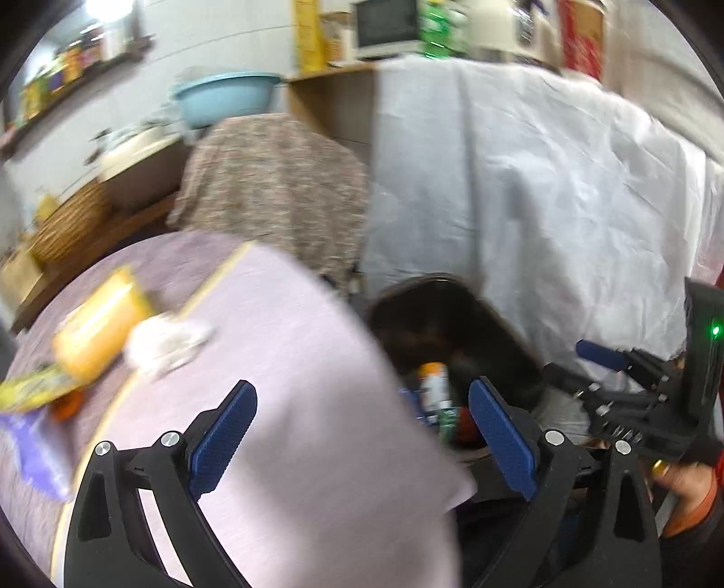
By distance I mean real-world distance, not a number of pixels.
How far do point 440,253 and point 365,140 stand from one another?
64.7 cm

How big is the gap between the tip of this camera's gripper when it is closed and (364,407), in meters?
0.052

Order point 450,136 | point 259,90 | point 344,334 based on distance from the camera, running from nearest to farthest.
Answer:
point 344,334, point 450,136, point 259,90

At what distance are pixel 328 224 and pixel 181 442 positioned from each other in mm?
840

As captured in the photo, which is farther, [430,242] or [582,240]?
[430,242]

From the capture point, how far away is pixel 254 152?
1.949 ft

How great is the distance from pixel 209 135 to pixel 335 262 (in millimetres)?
589

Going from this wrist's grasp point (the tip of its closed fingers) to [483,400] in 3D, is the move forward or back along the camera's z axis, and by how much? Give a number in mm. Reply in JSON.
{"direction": "back", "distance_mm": 37}

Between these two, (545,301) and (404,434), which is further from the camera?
(545,301)

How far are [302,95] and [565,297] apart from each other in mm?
1180

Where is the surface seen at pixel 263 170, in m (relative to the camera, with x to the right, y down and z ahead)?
(-0.261, -0.346, 0.635)

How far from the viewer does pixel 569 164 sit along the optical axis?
264mm

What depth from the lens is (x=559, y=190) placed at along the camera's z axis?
0.287m

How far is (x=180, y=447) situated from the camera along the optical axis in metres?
0.060

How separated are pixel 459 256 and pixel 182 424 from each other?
0.553 metres

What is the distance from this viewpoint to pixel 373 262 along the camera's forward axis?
0.801 metres

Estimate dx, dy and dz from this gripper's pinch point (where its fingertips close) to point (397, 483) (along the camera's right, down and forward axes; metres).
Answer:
(0.020, 0.069, 0.005)

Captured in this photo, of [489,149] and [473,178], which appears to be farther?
[473,178]

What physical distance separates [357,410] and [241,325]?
0.125 m

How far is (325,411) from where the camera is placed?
170 millimetres

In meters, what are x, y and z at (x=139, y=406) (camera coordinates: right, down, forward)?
(-0.192, 0.089, 0.168)

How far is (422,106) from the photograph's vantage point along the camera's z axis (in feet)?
1.411

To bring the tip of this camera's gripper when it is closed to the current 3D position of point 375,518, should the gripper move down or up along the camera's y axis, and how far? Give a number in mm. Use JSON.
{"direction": "down", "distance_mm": 86}

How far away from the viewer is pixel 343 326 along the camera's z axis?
217 millimetres

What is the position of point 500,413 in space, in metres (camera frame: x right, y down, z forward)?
(0.047, 0.037, 0.081)

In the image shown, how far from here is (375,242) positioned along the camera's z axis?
2.432ft

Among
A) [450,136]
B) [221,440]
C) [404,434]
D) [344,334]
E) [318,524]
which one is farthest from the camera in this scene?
[450,136]
